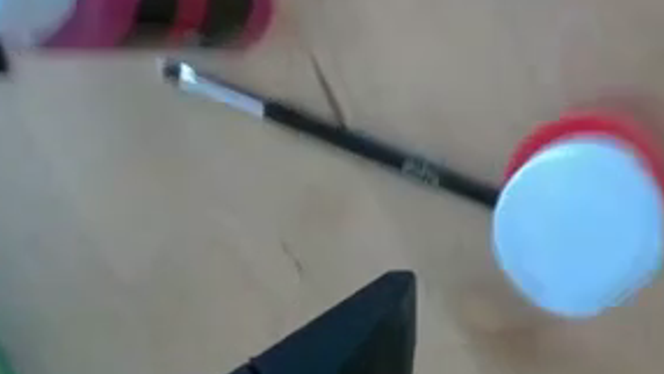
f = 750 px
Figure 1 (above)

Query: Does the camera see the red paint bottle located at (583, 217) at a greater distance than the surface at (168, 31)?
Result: No
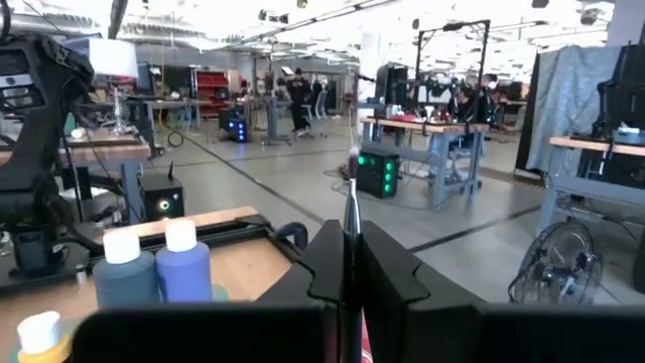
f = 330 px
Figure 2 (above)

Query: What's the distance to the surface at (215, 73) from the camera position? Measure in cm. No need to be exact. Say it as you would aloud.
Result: Five hundred fifty-nine centimetres
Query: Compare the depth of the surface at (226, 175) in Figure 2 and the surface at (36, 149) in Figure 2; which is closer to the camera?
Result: The surface at (36, 149) in Figure 2
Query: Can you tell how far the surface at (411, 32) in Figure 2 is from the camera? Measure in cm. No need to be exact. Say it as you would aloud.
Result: Four hundred seventy-nine centimetres
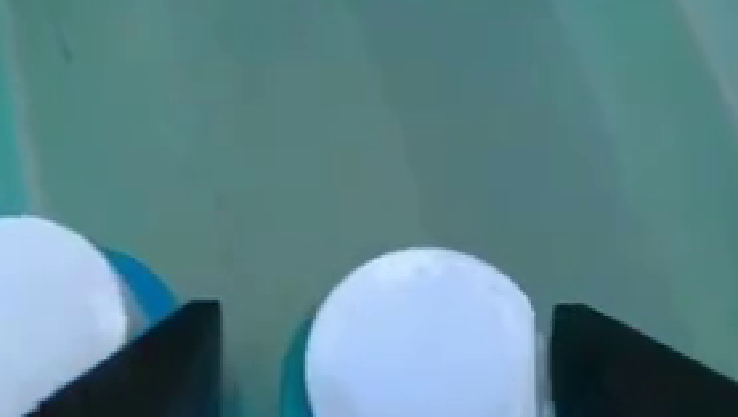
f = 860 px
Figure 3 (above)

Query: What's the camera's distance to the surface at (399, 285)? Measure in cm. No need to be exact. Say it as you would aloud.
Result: Ten centimetres
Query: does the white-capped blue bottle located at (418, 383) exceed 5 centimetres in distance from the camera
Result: Yes
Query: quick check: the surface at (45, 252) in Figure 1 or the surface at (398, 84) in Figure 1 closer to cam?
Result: The surface at (398, 84) in Figure 1
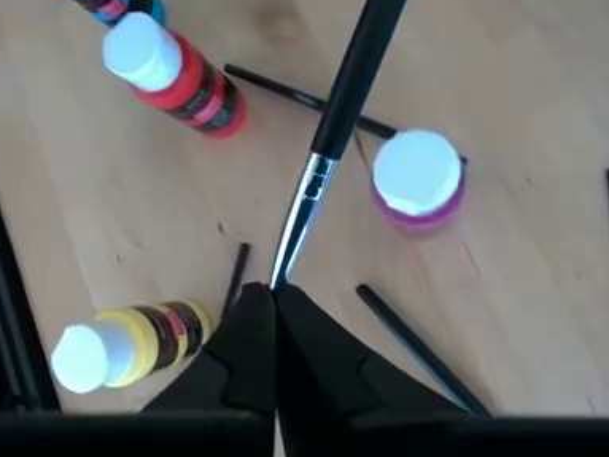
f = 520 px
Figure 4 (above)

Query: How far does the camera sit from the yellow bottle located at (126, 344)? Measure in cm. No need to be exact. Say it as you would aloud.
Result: Twenty-one centimetres
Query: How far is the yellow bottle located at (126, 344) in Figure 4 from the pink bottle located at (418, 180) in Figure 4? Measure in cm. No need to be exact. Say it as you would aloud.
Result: Thirteen centimetres
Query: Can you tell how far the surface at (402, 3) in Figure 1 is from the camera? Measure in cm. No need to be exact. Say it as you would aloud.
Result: Twenty-two centimetres
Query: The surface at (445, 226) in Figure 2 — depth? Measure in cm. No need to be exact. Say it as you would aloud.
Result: Two hundred eighty-four centimetres
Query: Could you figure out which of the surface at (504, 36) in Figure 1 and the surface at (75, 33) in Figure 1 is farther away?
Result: The surface at (504, 36) in Figure 1
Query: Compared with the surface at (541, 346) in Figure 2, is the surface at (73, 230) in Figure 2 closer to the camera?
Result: No
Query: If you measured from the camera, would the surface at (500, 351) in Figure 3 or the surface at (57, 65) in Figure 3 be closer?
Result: The surface at (500, 351) in Figure 3
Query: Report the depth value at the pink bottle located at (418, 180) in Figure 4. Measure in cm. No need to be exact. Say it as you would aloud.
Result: Seventeen centimetres
